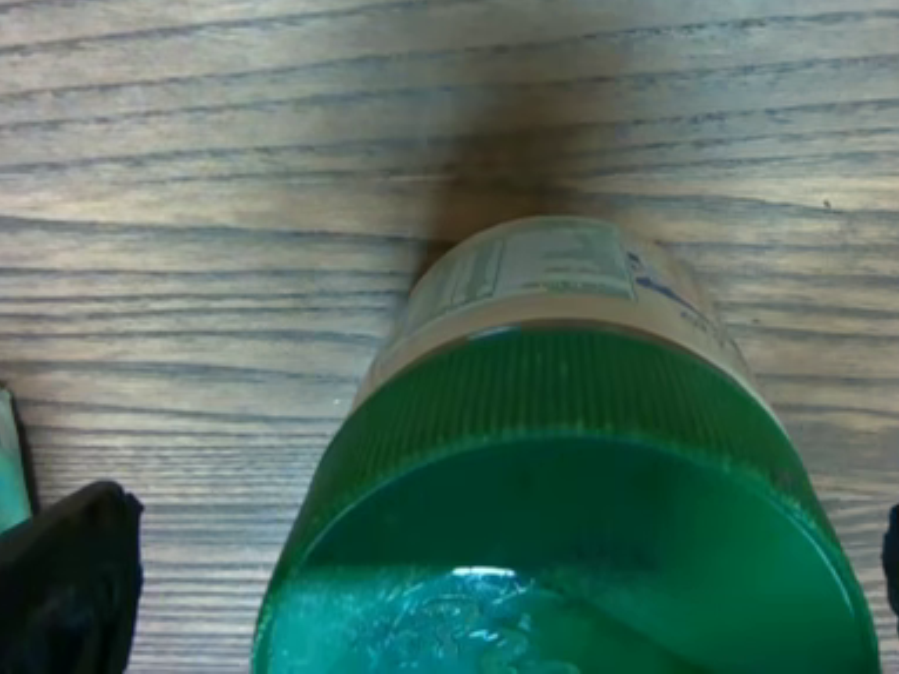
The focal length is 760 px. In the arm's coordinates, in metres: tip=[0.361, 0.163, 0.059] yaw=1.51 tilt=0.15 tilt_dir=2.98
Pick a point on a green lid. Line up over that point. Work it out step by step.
Green lid: pixel (564, 522)
Where the gripper would land: (531, 527)
Offset right in the picture ≈ 0.003 m
Offset up in the picture ≈ 0.014 m
Picture right, in the arm's axes = (cos(yaw), sin(yaw)) = (cos(1.51), sin(1.51)) = (0.061, 0.998)
Picture up, in the arm's axes = (-sin(yaw), cos(yaw)) = (-0.998, 0.061)
Move = offset right × picture right + offset up × picture up = 0.003 × (0.061, 0.998) + 0.014 × (-0.998, 0.061) = (-0.014, 0.004) m
Goal = tip + move = (0.361, 0.163) + (-0.014, 0.004) = (0.347, 0.167) m
Length of the move = √((-0.014)² + 0.004²) = 0.015 m
Already lined up (within 0.02 m)? 0.015 < 0.02, so yes
